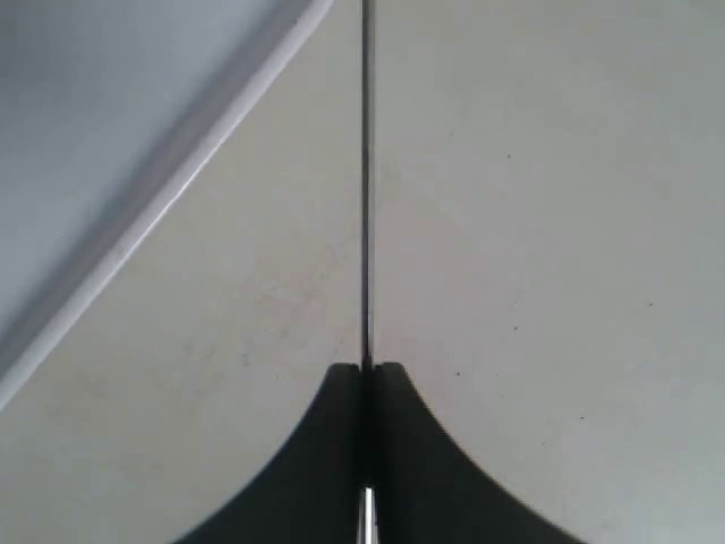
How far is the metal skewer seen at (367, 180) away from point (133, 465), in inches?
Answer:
Around 5.3 inches, point to point.
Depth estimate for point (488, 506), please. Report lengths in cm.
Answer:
I'd say 6.8 centimetres.
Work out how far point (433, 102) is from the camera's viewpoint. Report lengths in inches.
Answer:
Estimated at 8.4 inches.
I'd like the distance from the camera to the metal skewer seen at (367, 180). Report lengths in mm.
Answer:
The camera is 210 millimetres from the metal skewer seen at (367, 180).
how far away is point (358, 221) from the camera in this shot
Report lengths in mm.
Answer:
Roughly 210 millimetres from the viewpoint.
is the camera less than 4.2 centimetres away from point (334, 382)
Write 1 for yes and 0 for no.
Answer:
0
